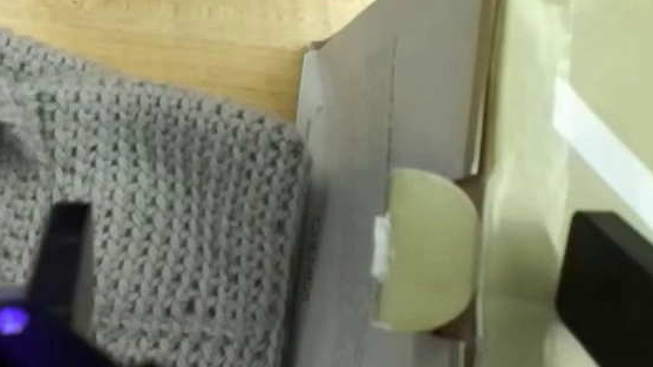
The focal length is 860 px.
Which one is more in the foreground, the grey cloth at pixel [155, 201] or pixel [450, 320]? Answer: pixel [450, 320]
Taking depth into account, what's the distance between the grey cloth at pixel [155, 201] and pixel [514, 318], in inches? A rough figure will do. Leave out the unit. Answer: 6
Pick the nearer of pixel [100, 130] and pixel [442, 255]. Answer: pixel [442, 255]
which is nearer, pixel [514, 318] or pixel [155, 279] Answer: pixel [514, 318]
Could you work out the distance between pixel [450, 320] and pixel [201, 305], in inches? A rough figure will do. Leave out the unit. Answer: 5
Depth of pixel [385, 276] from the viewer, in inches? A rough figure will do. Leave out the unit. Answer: 7
